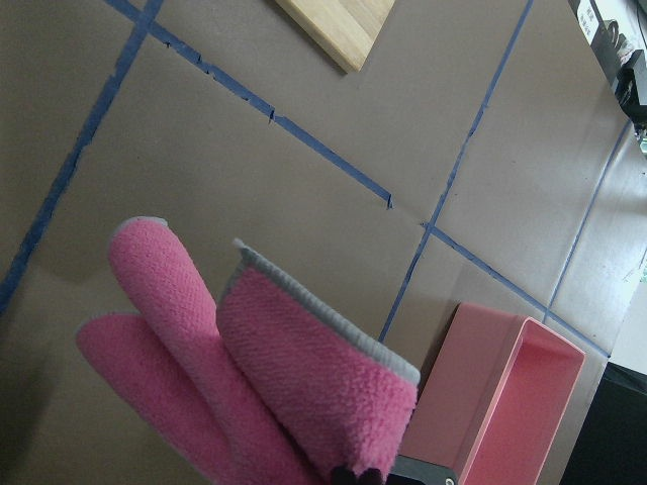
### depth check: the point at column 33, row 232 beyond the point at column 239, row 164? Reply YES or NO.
NO.

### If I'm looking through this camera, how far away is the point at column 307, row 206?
Roughly 0.473m.

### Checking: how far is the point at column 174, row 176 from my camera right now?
Roughly 0.384m.

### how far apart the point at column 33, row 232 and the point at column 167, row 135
Roughly 0.120m.

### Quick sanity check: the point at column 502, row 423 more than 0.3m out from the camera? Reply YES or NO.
YES.

